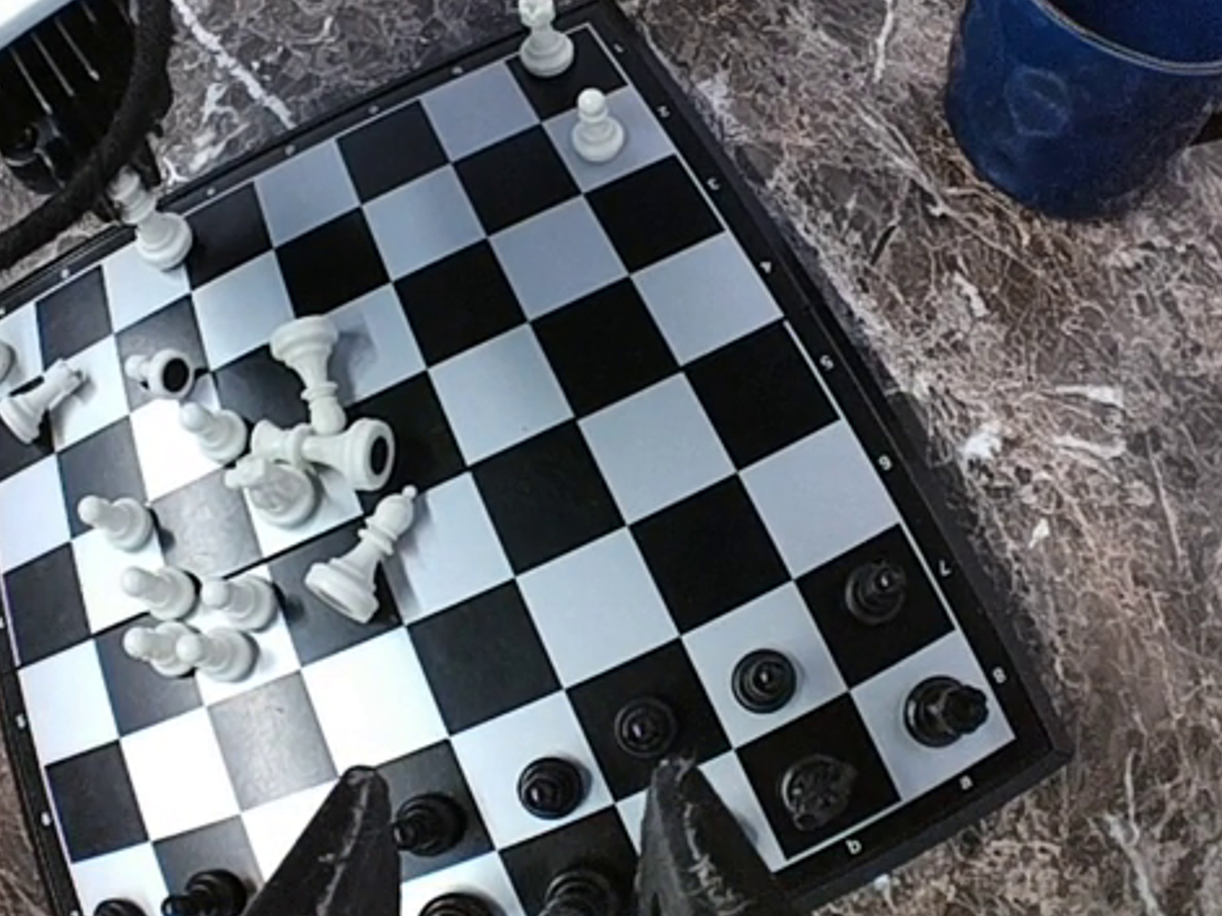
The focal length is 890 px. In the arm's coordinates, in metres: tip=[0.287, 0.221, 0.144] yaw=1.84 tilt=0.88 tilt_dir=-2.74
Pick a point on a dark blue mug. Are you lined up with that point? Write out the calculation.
Dark blue mug: pixel (1119, 14)
Where the gripper would land if lowered straight down: (600, 767)
Offset right in the image ≈ 0.187 m
Offset up in the image ≈ 0.208 m
Image right, in the arm's axes = (cos(yaw), sin(yaw)) = (cos(1.84), sin(1.84)) = (-0.266, 0.964)
Image up, in the arm's axes = (-sin(yaw), cos(yaw)) = (-0.964, -0.266)
Move = offset right × image right + offset up × image up = 0.187 × (-0.266, 0.964) + 0.208 × (-0.964, -0.266) = (-0.250, 0.125) m
Goal = tip + move = (0.287, 0.221) + (-0.250, 0.125) = (0.037, 0.346) m
Length of the move = √((-0.250)² + 0.125²) = 0.280 m
Lined up (within 0.02 m)? 0.280 ≥ 0.02, so no
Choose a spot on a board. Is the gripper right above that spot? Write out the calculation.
Board: pixel (652, 450)
Where the gripper would land if lowered straight down: (600, 767)
Offset right in the image ≈ 0.016 m
Offset up in the image ≈ 0.081 m
Image right, in the arm's axes = (cos(yaw), sin(yaw)) = (cos(1.84), sin(1.84)) = (-0.266, 0.964)
Image up, in the arm's axes = (-sin(yaw), cos(yaw)) = (-0.964, -0.266)
Move = offset right × image right + offset up × image up = 0.016 × (-0.266, 0.964) + 0.081 × (-0.964, -0.266) = (-0.082, -0.006) m
Goal = tip + move = (0.287, 0.221) + (-0.082, -0.006) = (0.205, 0.215) m
Length of the move = √((-0.082)² + (-0.006)²) = 0.082 m
Lined up (within 0.02 m)? 0.082 ≥ 0.02, so no
